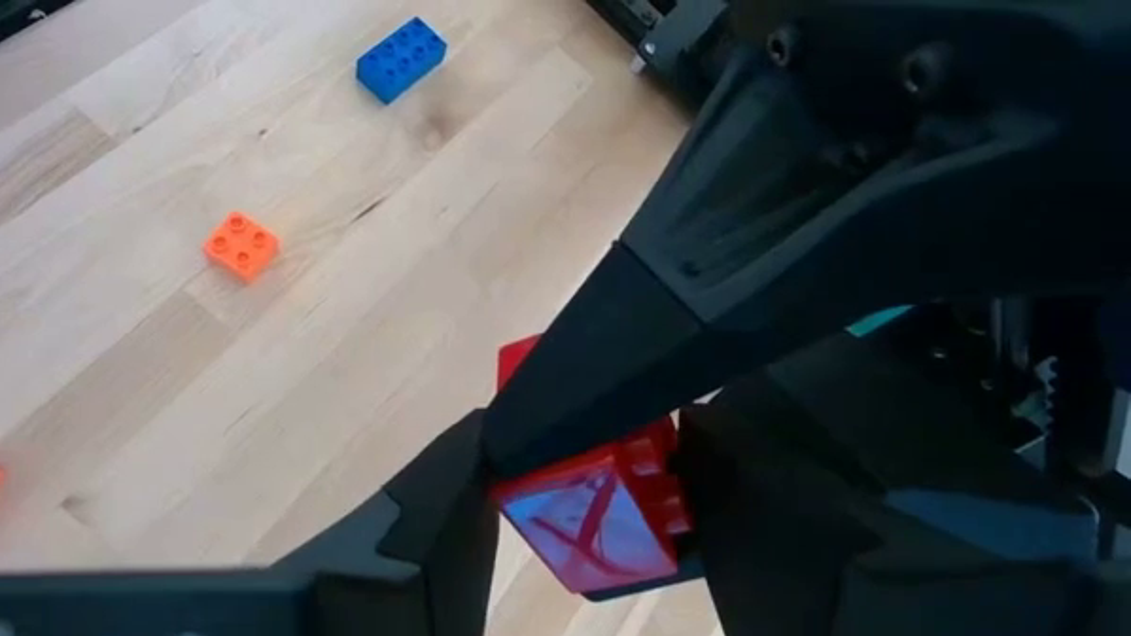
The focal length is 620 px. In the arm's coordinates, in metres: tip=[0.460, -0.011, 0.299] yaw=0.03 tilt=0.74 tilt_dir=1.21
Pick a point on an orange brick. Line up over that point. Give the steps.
Orange brick: at (243, 245)
Where the gripper would land: (580, 444)
Offset right in the picture ≈ -0.096 m
Offset up in the picture ≈ 0.156 m
Picture right, in the arm's axes = (cos(yaw), sin(yaw)) = (cos(0.03), sin(0.03)) = (1.000, 0.030)
Picture up, in the arm's axes = (-sin(yaw), cos(yaw)) = (-0.030, 1.000)
Move = offset right × picture right + offset up × picture up = -0.096 × (1.000, 0.030) + 0.156 × (-0.030, 1.000) = (-0.101, 0.153) m
Goal = tip + move = (0.460, -0.011) + (-0.101, 0.153) = (0.359, 0.142) m
Length of the move = √((-0.101)² + 0.153²) = 0.183 m
Lined up already (within 0.02 m)? 0.183 ≥ 0.02, so no
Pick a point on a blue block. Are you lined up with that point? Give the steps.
Blue block: at (398, 63)
Where the gripper would land: (580, 444)
Offset right in the picture ≈ -0.013 m
Offset up in the picture ≈ 0.314 m
Picture right, in the arm's axes = (cos(yaw), sin(yaw)) = (cos(0.03), sin(0.03)) = (1.000, 0.030)
Picture up, in the arm's axes = (-sin(yaw), cos(yaw)) = (-0.030, 1.000)
Move = offset right × picture right + offset up × picture up = -0.013 × (1.000, 0.030) + 0.314 × (-0.030, 1.000) = (-0.022, 0.314) m
Goal = tip + move = (0.460, -0.011) + (-0.022, 0.314) = (0.438, 0.303) m
Length of the move = √((-0.022)² + 0.314²) = 0.315 m
Lined up (within 0.02 m)? 0.315 ≥ 0.02, so no
